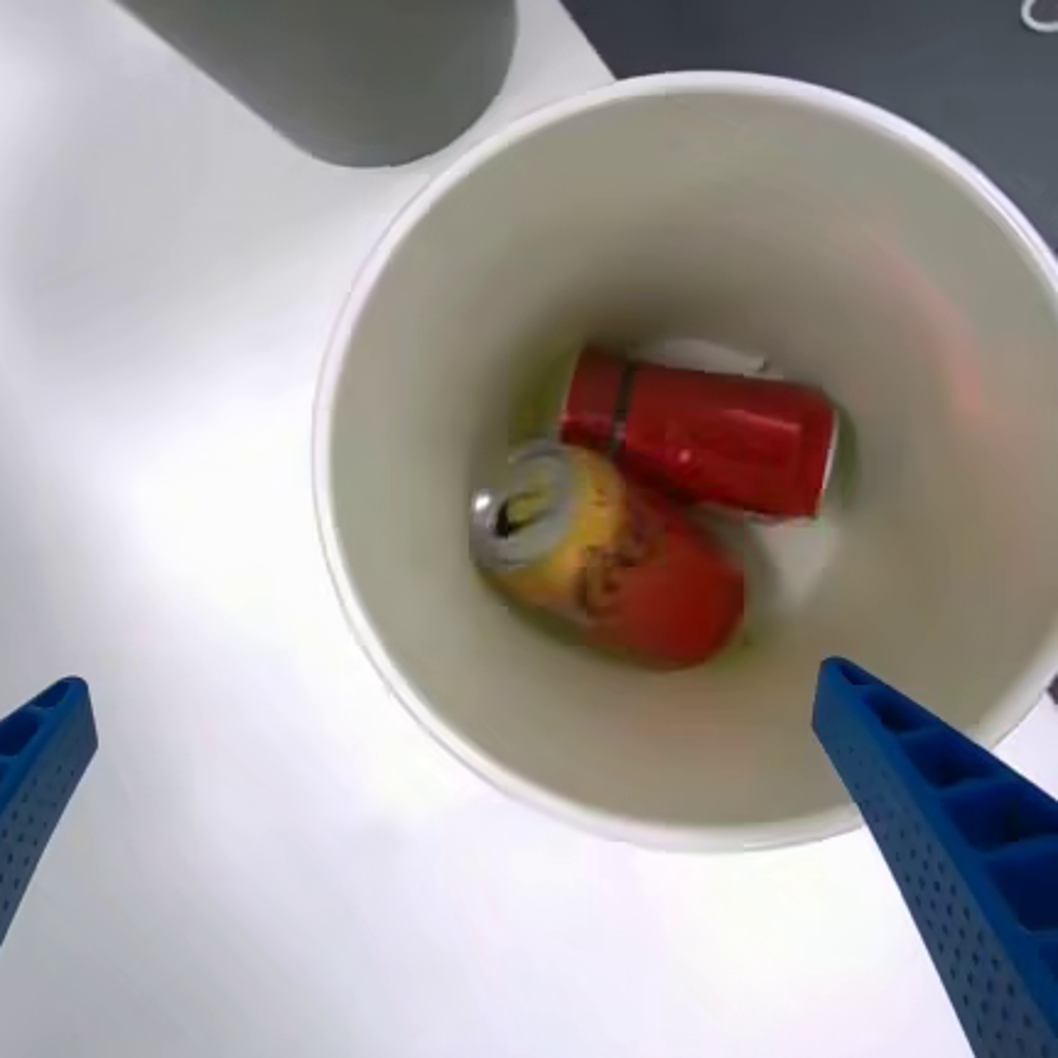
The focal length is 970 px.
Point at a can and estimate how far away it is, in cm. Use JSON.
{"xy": [578, 538], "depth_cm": 37.0}
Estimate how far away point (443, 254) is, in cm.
30.7
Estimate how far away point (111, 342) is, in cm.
57.5
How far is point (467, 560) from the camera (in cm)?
38.4
